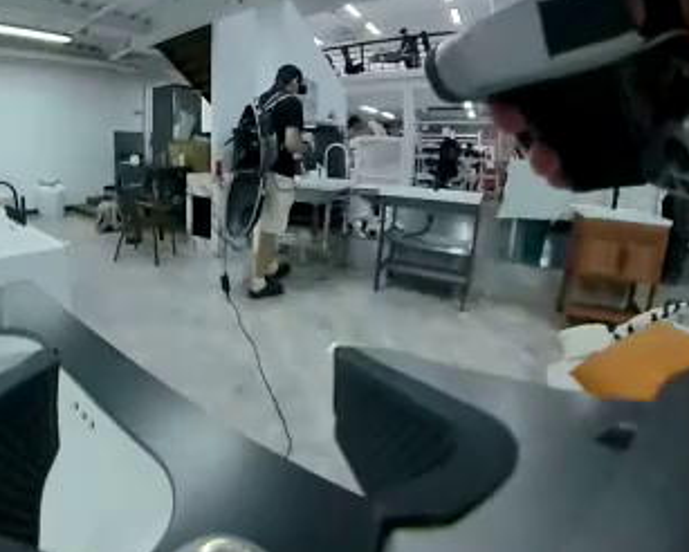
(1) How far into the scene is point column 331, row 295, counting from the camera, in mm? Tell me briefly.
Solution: From the lens, point column 331, row 295 is about 2854mm away.
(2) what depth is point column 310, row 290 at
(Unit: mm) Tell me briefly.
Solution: From the viewpoint of this photo, point column 310, row 290 is 2887mm away.
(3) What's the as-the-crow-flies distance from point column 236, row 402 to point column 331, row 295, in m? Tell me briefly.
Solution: The Euclidean distance from point column 236, row 402 to point column 331, row 295 measures 1.436m.
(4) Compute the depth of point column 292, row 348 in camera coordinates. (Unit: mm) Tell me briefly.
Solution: Looking through the camera, point column 292, row 348 is about 2041mm away.
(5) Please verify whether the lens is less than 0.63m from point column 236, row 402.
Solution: no
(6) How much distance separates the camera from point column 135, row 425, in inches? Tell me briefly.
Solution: The depth of point column 135, row 425 is 12.9in.
